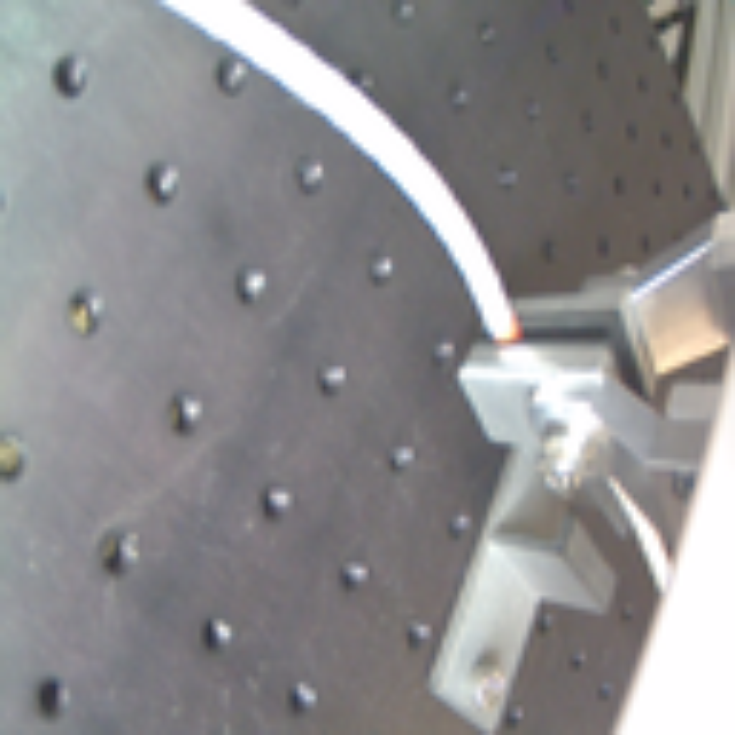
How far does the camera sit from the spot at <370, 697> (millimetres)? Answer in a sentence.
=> The camera sees the spot at <370, 697> at a depth of 138 millimetres.
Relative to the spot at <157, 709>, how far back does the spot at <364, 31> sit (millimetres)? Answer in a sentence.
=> Relative to the camera, the spot at <364, 31> is deeper than the spot at <157, 709> by 35 millimetres.
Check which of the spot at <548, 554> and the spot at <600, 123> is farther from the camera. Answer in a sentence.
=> When the spot at <548, 554> and the spot at <600, 123> are compared by camera distance, the farther is the spot at <600, 123>.
